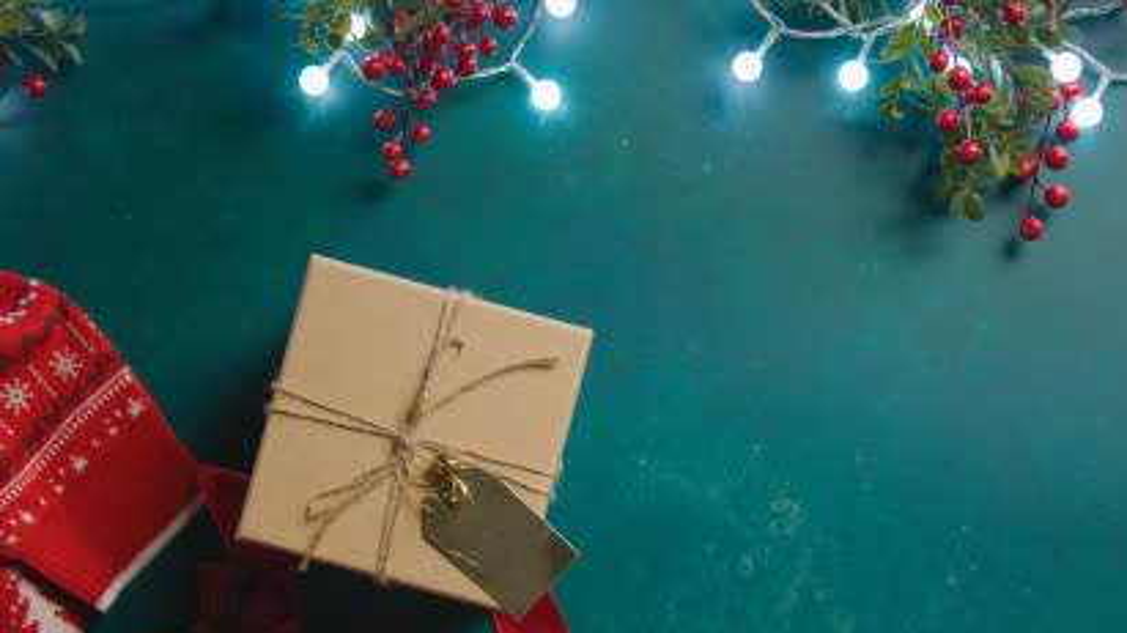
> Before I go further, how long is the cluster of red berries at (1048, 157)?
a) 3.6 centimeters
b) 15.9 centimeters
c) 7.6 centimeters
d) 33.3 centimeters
c
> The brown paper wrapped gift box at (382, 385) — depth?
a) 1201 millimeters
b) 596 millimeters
b
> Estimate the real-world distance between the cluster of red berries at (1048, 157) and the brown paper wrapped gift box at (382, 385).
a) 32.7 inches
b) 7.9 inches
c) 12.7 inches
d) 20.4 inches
c
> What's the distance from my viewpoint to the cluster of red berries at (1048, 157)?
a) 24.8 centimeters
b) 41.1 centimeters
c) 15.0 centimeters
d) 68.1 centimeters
d
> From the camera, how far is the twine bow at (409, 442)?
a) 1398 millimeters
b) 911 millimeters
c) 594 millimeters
c
